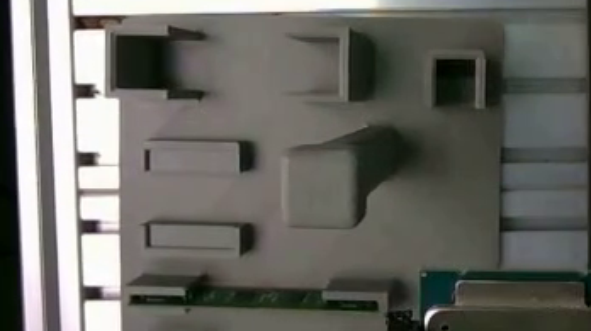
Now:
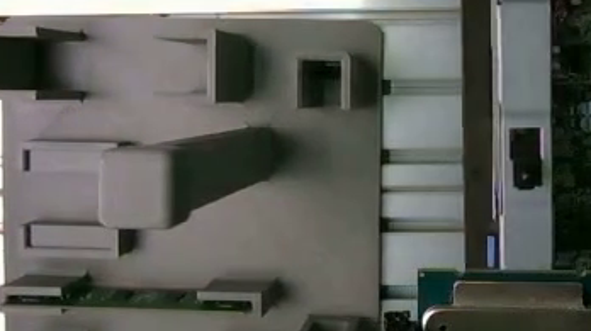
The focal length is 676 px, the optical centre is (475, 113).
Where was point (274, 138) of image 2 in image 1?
[396, 137]
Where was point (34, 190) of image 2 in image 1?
[153, 190]
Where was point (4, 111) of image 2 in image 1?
[121, 110]
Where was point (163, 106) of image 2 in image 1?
[282, 105]
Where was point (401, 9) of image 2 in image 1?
[521, 7]
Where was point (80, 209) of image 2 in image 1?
[198, 209]
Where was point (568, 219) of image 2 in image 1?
out of view
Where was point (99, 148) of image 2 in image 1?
[220, 147]
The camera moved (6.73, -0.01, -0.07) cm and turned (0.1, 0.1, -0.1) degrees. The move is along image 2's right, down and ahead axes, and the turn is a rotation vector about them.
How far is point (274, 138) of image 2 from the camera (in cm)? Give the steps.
In image 1: (396, 137)
Lens distortion: small
Without the rotation = (396, 137) rotated by (-0.1, -0.1, 0.1) degrees = (395, 138)
Shift in x = 395 - 274 = 121 px
Pixels from centre = 395 - 475 = -80 px
Depth = (focal length · move right - pixels from centre · move ahead) / shift = (676 · 6.73 - (-80) · (-0.07)) / 121 = (4549.48 - 5.6) / 121 = 4543.88 / 121 = 37.6 cm
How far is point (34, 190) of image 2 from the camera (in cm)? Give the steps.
In image 1: (153, 190)
Lens distortion: too large to triangulate
Depth ≈ 38.2 cm
